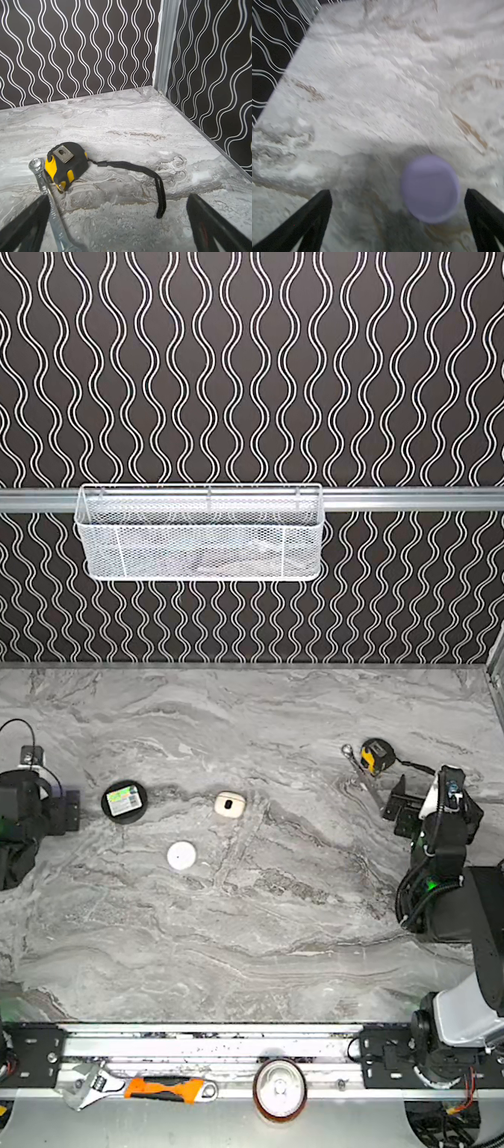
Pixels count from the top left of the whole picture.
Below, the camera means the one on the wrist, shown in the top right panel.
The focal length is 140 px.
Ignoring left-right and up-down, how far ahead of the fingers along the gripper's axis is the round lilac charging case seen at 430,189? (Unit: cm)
1.9 cm forward.
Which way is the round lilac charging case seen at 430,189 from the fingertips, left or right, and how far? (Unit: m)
Roughly 0.027 m to the right for the round lilac charging case seen at 430,189.
